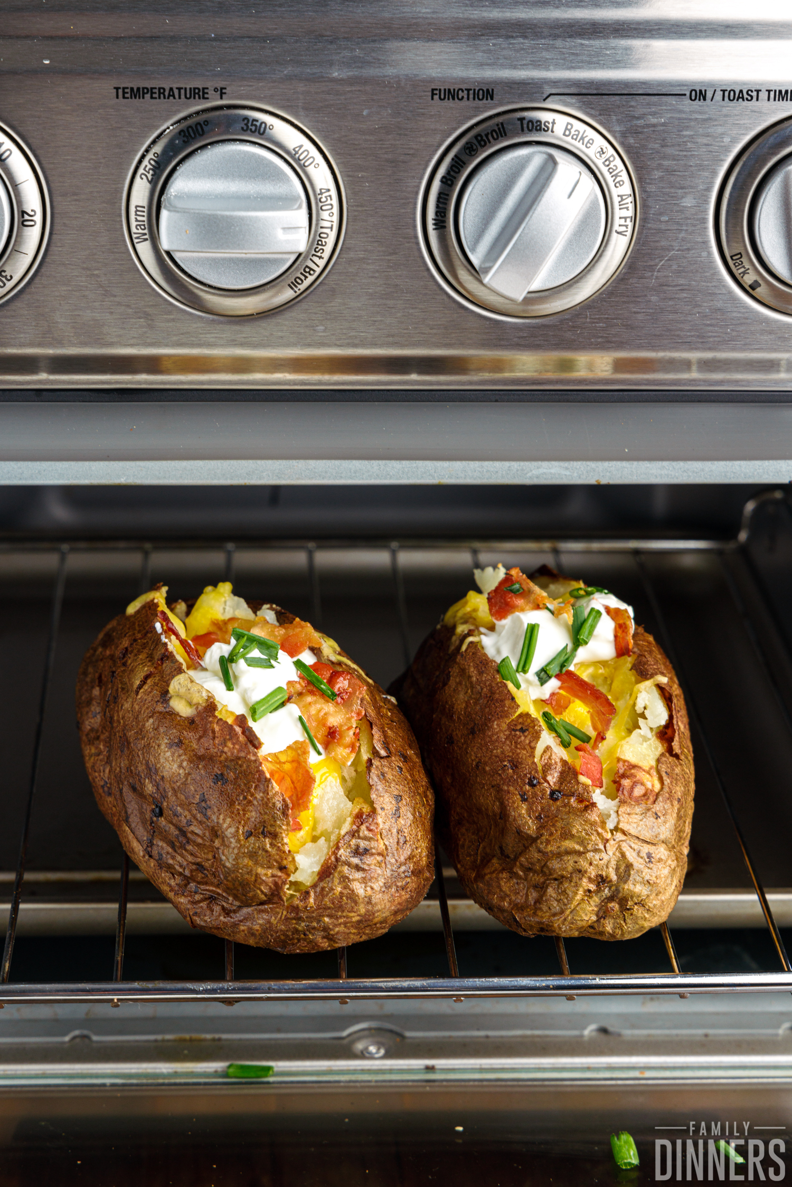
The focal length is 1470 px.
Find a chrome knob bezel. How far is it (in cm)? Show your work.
Pixel: (218, 132)
Edges: (124, 212), (345, 201)
Size in pixels = √((345 − 124)² + (212 − 201)²) = 221 px
Physical size ≈ 5.5 cm
Distance = focal length × physical size / size in pixels = 1470 × 5.5 / 221 = 36.6 cm
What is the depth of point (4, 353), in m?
0.383
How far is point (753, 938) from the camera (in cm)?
48.2
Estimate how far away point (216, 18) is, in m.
0.353
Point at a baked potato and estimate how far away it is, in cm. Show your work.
Pixel: (556, 755)
Edges: (499, 566), (609, 937)
Size in pixels = √((609 − 499)² + (937 − 566)²) = 387 px
Physical size ≈ 11.4 cm
Distance = focal length × physical size / size in pixels = 1470 × 11.4 / 387 = 43.3 cm
